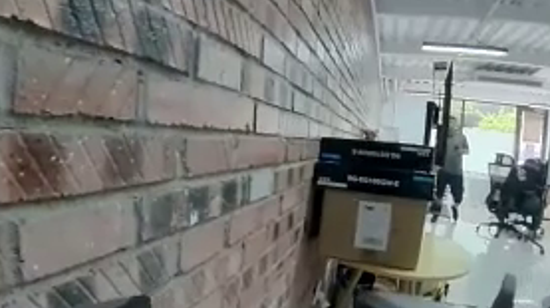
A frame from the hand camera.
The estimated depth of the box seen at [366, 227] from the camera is 87 centimetres.
